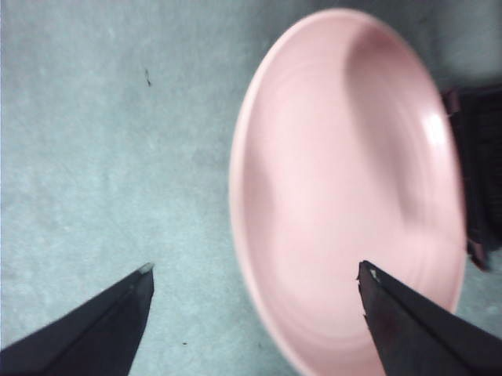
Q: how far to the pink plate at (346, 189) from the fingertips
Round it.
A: 5 in
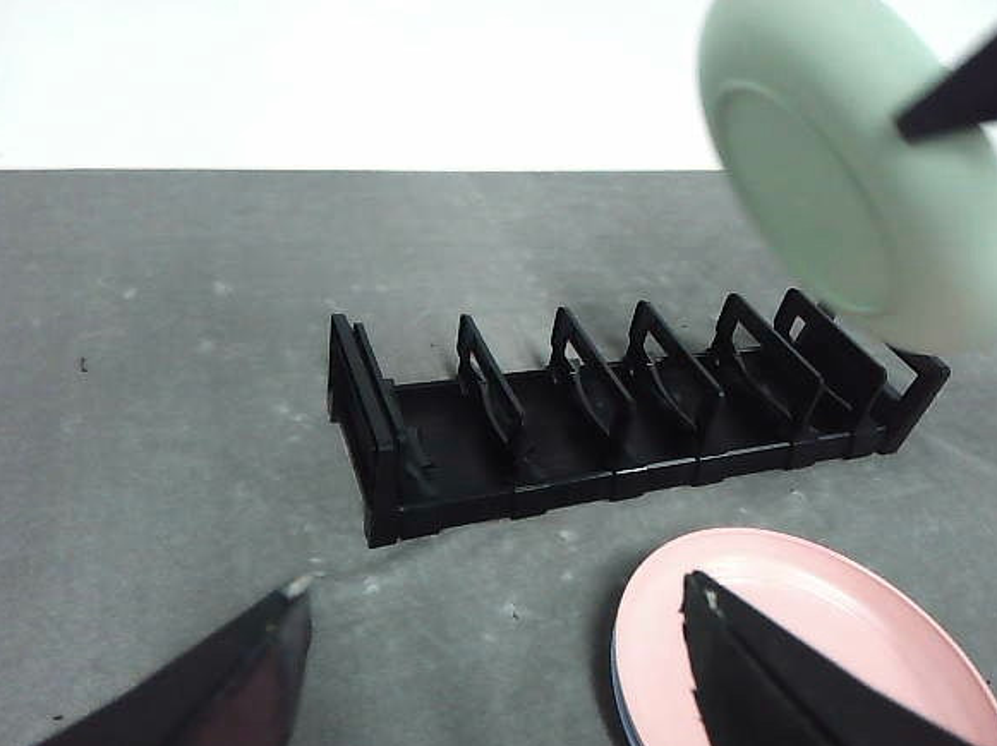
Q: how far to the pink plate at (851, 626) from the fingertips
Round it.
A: 15 in
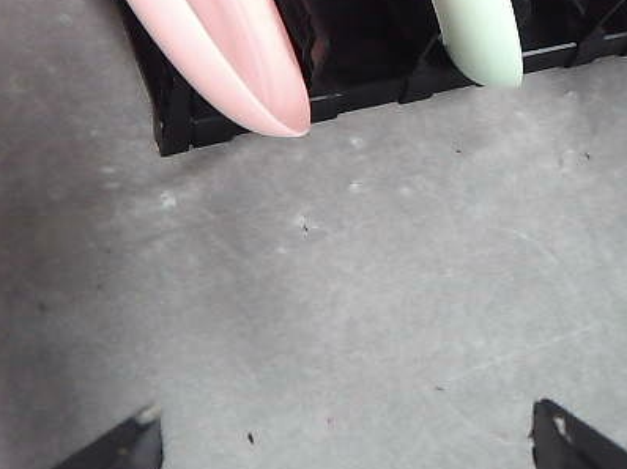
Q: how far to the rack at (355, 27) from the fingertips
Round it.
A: 15 in
